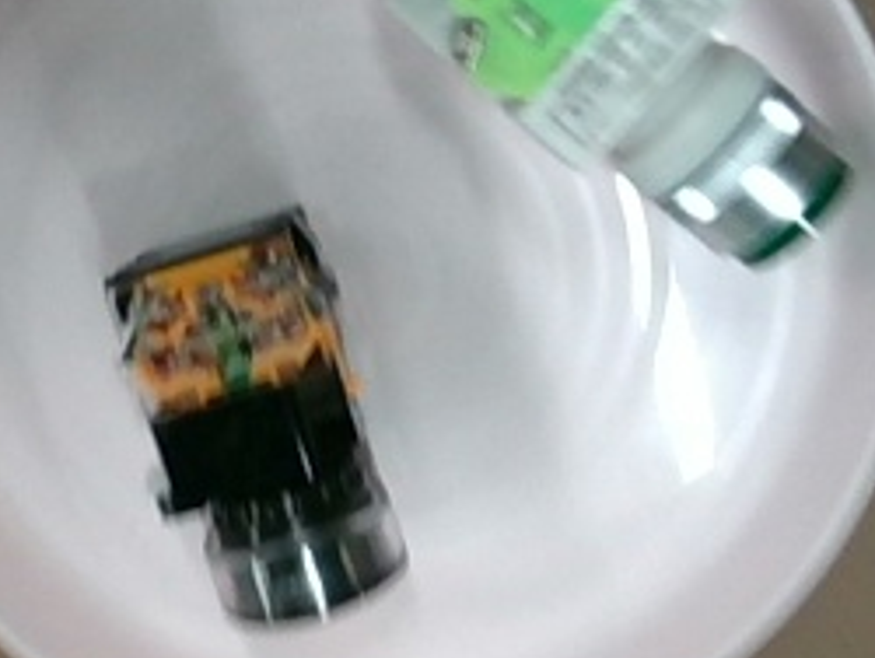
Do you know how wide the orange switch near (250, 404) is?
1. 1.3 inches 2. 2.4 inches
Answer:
1.
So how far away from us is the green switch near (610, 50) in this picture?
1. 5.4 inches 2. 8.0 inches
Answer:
2.
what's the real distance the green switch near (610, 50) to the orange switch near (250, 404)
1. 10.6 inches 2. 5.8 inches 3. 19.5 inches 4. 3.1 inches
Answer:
4.
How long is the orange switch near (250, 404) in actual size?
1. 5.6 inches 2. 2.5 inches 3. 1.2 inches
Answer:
2.
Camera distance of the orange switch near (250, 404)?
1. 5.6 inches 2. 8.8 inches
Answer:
2.
